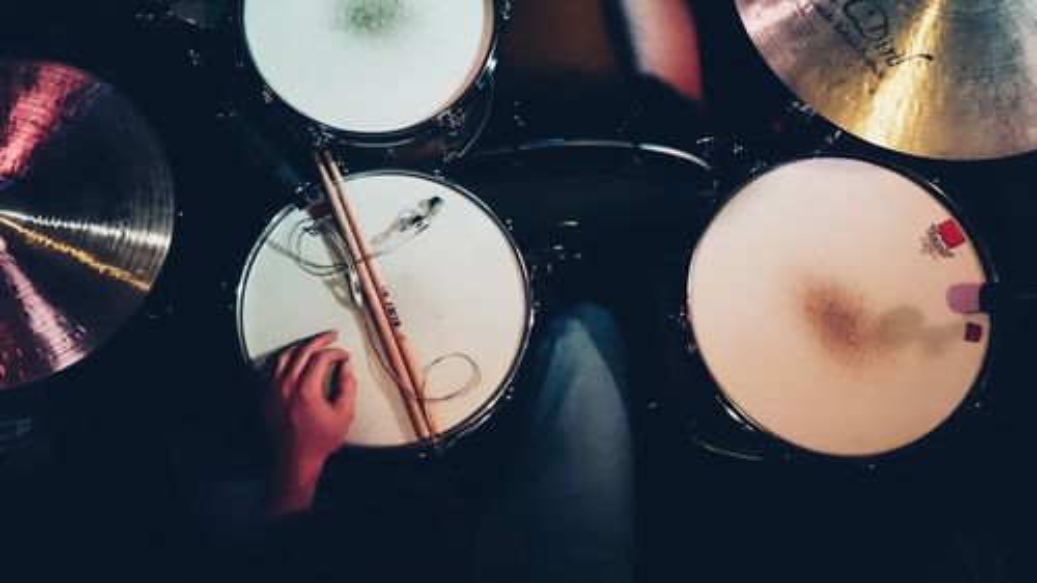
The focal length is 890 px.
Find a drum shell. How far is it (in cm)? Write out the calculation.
Position in the image: (737, 422)
Endpoints: (675, 397), (994, 281)
Span in the image = √((994 − 675)² + (397 − 281)²) = 339 px
Real span ≈ 44.6 cm
Distance from the camera = focal length × real span / span in the image = 890 × 44.6 / 339 = 117.1 cm
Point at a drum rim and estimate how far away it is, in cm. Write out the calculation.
Position in the image: (751, 420)
Endpoints: (710, 382), (984, 241)
Span in the image = √((984 − 710)² + (382 − 241)²) = 308 px
Real span ≈ 38.9 cm
Distance from the camera = focal length × real span / span in the image = 890 × 38.9 / 308 = 112.4 cm
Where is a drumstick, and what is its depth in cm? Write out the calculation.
Position in the image: (376, 308)
Endpoints: (316, 156), (426, 438)
Span in the image = √((426 − 316)² + (438 − 156)²) = 303 px
Real span ≈ 36.9 cm
Distance from the camera = focal length × real span / span in the image = 890 × 36.9 / 303 = 108.4 cm
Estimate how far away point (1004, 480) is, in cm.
141.2
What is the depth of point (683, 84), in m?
1.31
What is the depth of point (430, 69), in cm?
120.5
